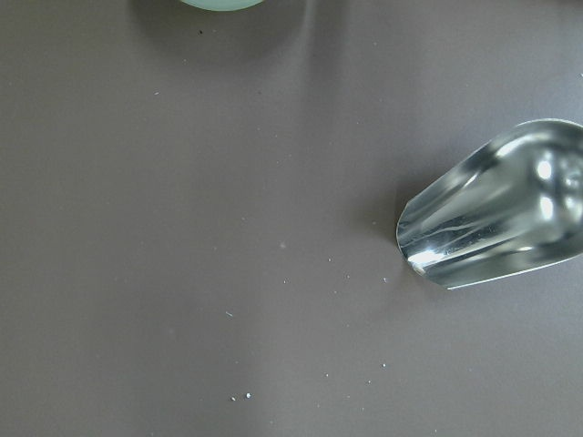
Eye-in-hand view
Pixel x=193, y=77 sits 32.1 centimeters from the camera.
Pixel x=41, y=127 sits 31.5 centimeters from the camera.
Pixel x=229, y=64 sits 32.2 centimeters from the camera.
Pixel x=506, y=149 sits 29.1 centimeters from the camera.
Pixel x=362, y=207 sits 31.9 centimeters from the camera.
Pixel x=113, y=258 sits 31.1 centimeters from the camera.
